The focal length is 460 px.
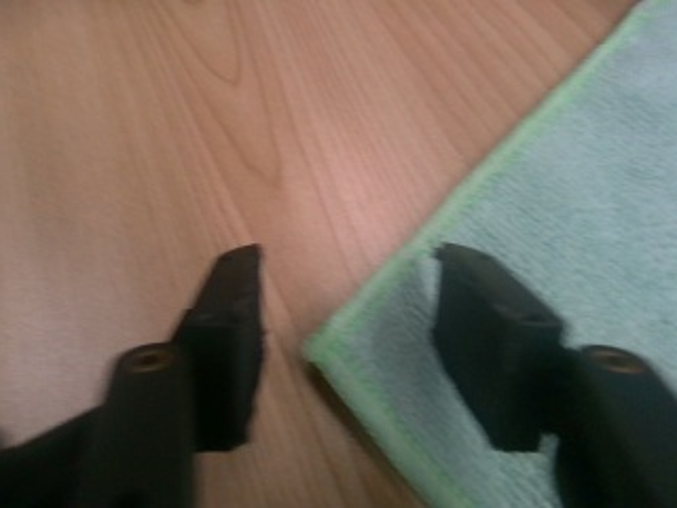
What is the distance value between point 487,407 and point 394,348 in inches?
1.65

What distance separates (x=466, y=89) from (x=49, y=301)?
0.448 feet

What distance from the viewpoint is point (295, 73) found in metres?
0.148

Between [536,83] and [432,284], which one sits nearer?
[432,284]

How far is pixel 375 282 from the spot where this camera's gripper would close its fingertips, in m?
0.012

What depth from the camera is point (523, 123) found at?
0.143m

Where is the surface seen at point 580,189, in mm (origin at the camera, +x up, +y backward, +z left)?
(18, -135, -69)

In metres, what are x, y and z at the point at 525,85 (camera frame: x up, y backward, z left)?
(0.053, -0.149, -0.059)

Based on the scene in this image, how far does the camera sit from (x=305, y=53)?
0.495 feet

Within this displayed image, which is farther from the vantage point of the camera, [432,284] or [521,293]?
[432,284]

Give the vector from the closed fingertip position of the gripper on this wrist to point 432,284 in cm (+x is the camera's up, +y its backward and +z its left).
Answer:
(-0.2, -1.0, -2.3)

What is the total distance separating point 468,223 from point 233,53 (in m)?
0.093

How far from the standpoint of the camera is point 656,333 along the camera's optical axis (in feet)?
0.395

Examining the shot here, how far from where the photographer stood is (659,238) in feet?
0.429

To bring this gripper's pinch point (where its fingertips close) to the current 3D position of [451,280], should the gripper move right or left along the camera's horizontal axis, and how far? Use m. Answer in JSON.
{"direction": "right", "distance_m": 0.019}

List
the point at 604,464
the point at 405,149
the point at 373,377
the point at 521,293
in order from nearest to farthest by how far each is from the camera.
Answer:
1. the point at 604,464
2. the point at 521,293
3. the point at 373,377
4. the point at 405,149

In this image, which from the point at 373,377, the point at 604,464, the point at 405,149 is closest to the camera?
the point at 604,464

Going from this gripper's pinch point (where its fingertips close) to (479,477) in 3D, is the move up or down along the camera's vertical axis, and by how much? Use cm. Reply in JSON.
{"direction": "down", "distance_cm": 4.4}

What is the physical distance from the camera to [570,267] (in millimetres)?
126

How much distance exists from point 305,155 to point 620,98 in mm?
101

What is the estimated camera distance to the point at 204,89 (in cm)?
14.4

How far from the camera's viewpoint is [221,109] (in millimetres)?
141

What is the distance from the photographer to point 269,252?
12.4 centimetres

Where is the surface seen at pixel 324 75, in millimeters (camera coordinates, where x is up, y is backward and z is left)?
(57, -148, 5)

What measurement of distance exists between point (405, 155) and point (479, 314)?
7.2cm

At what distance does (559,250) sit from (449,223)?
0.099 feet

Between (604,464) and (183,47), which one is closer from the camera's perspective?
(604,464)
